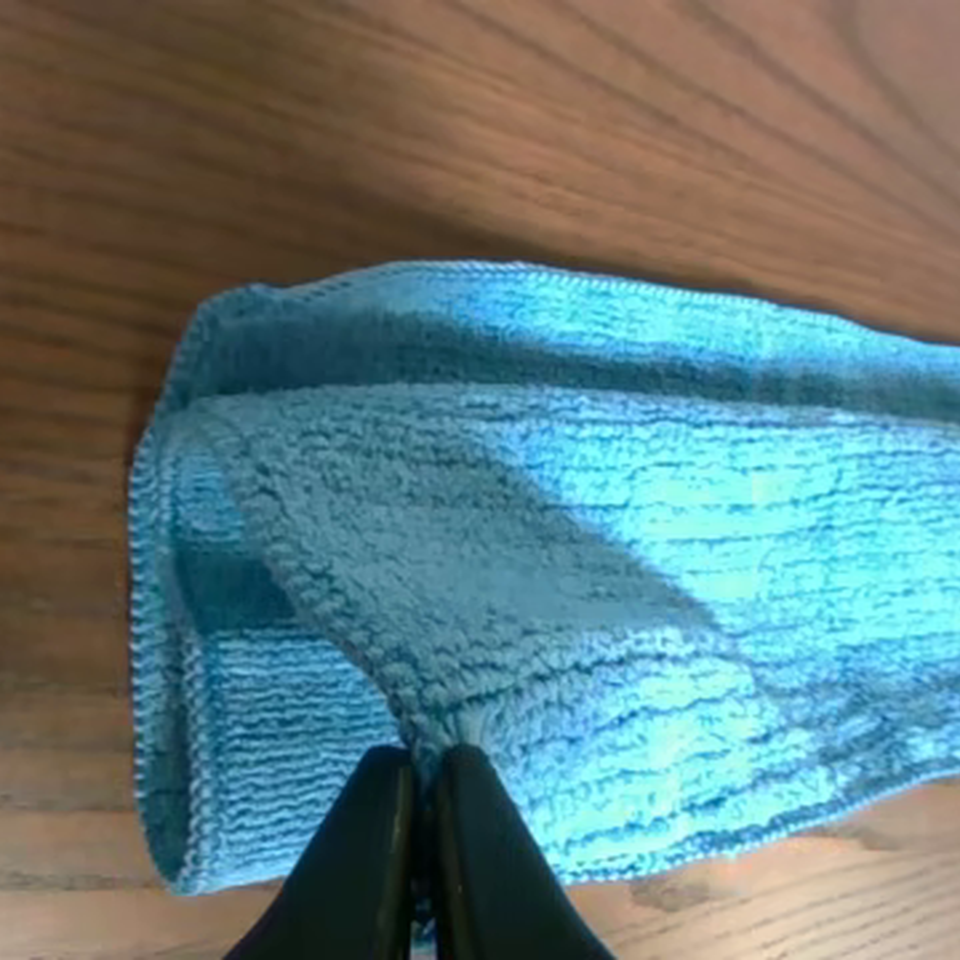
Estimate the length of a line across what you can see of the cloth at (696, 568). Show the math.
Actual span ~ 12.3 cm
Edges: (689, 294), (704, 854)
Span in pixels = sqrt((704 - 689)**2 + (854 - 294)**2) = 560 px
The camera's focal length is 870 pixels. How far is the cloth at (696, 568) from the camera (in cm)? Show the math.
Distance = focal length * actual span / span in pixels = 870 * 12.3 / 560 = 19.1 cm
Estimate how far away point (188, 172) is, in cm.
15.1
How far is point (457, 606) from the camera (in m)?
0.13
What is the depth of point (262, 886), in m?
0.16
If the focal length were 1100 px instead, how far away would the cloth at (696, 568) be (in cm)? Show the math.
Distance = focal length * actual span / span in pixels = 1100 * 12.3 / 560 = 24.2 cm
